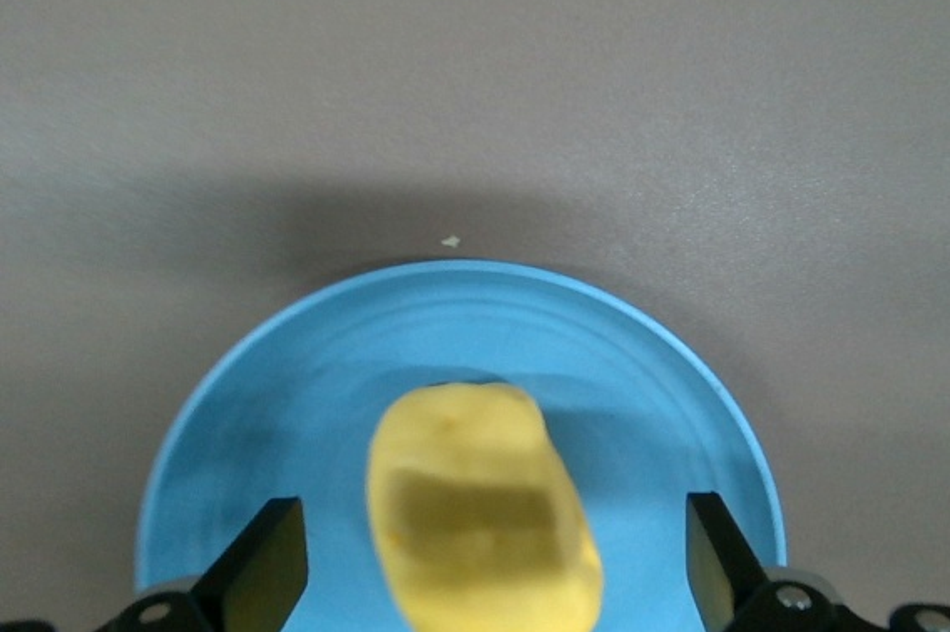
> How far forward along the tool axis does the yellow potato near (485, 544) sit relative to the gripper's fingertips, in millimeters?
25 mm ahead.
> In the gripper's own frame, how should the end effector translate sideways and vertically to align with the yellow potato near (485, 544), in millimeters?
The gripper should go 5 mm to the left and 23 mm down.
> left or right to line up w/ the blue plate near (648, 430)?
Easy: right.
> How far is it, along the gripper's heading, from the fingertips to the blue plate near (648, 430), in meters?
Approx. 0.049 m.
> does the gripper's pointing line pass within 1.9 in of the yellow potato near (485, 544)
Yep.
